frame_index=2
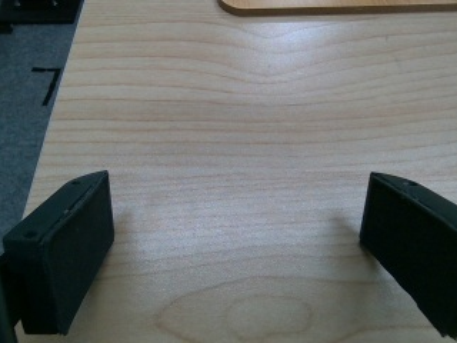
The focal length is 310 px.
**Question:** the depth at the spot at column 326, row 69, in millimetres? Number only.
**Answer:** 140

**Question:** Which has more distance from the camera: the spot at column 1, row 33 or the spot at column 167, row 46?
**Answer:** spot at column 1, row 33

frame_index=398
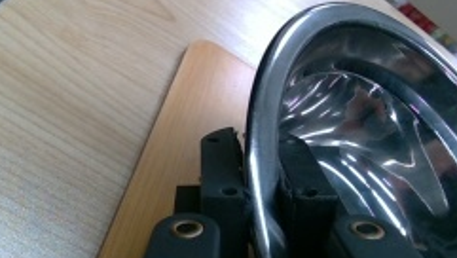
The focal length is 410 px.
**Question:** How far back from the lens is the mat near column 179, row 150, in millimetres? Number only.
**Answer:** 150

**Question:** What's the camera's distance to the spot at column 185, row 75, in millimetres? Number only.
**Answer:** 173

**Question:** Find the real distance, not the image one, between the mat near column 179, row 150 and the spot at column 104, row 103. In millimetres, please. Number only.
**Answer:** 32

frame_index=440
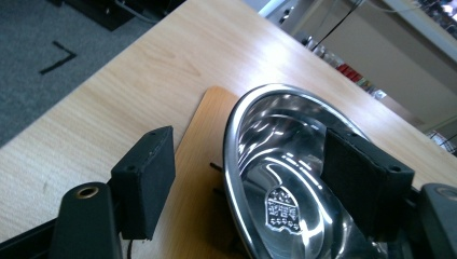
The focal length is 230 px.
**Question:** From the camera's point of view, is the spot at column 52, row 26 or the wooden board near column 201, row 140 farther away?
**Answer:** spot at column 52, row 26

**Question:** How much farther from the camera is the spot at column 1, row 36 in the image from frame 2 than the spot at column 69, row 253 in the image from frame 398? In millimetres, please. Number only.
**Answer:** 972

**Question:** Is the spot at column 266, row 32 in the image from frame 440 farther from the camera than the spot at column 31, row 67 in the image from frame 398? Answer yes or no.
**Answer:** yes

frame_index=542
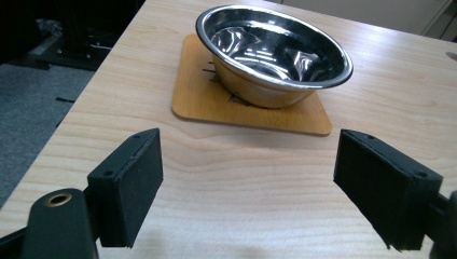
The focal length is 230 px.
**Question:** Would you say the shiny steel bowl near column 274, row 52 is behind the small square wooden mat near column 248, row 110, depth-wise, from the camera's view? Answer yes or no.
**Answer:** yes

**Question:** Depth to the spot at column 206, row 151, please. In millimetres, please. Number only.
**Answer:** 166

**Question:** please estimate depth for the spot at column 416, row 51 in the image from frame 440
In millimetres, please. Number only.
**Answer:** 1331

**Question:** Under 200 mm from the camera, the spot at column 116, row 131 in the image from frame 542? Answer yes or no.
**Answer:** yes

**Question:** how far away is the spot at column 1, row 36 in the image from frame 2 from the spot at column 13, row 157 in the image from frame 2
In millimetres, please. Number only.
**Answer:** 562

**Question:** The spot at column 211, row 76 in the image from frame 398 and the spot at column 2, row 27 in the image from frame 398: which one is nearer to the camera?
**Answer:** spot at column 2, row 27 in the image from frame 398

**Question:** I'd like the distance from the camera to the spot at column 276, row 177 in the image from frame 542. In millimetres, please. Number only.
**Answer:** 163

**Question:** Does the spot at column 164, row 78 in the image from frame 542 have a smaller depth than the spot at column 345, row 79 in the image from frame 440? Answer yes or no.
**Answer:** yes

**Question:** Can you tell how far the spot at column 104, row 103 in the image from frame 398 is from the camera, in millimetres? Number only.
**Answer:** 148

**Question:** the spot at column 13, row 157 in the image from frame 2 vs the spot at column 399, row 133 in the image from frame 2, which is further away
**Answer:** spot at column 13, row 157 in the image from frame 2

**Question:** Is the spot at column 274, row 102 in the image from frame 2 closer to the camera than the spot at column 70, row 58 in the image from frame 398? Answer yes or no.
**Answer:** yes

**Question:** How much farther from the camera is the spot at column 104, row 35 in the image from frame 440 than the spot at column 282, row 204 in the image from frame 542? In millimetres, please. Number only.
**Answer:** 917

